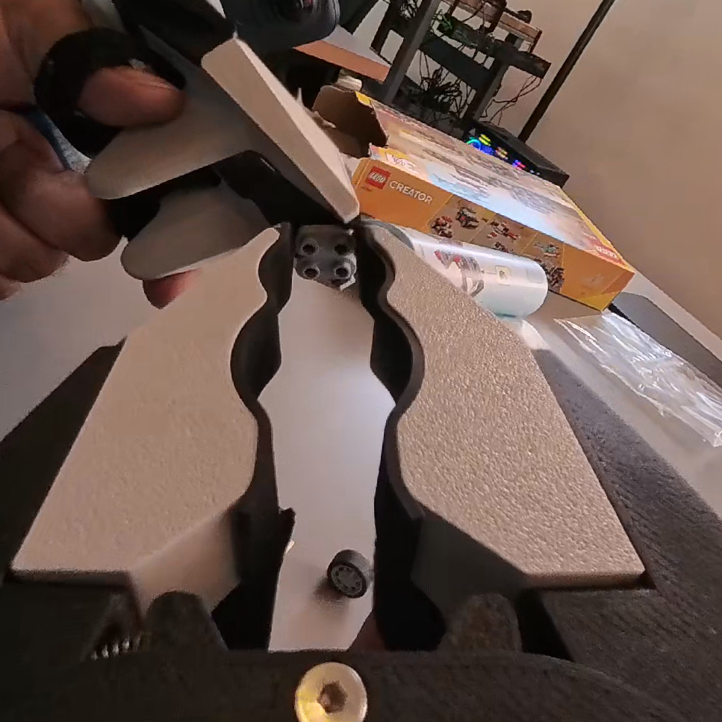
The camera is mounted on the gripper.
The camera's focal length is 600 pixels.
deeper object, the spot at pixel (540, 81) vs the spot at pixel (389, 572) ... the spot at pixel (540, 81)
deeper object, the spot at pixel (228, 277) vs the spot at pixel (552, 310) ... the spot at pixel (552, 310)
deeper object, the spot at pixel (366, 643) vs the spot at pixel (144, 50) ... the spot at pixel (366, 643)
